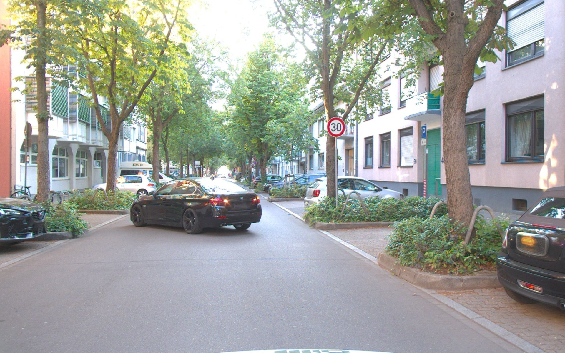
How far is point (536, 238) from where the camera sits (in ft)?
17.1

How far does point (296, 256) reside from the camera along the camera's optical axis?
902cm

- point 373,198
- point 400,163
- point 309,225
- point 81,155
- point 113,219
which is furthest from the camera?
point 81,155

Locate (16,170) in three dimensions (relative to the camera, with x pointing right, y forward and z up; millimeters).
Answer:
(-13653, 23984, 164)

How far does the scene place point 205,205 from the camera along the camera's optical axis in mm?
11972

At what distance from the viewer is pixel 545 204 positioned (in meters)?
5.60

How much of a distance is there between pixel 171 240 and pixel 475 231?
22.9 feet

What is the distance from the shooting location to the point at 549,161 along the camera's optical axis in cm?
1385

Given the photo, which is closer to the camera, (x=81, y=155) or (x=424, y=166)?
(x=424, y=166)

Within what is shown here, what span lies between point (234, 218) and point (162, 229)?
114 inches

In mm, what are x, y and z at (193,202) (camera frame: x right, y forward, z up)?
(-2434, 12394, -719)

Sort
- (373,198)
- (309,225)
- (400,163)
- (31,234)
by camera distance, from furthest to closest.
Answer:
(400,163) > (373,198) > (309,225) > (31,234)

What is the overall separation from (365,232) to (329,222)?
154 centimetres

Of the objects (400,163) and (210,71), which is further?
(210,71)

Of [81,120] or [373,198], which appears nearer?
[373,198]

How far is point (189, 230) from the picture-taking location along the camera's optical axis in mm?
12317

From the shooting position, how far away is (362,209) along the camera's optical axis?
14.7 m

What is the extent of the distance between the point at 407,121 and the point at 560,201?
19.6m

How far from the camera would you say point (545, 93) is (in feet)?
46.3

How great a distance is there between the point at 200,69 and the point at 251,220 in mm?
21118

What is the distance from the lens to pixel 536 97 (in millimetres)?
14575

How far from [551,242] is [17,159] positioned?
25.2 meters

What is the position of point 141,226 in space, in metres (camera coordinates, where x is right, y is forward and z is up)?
(-4.43, 14.44, -1.53)
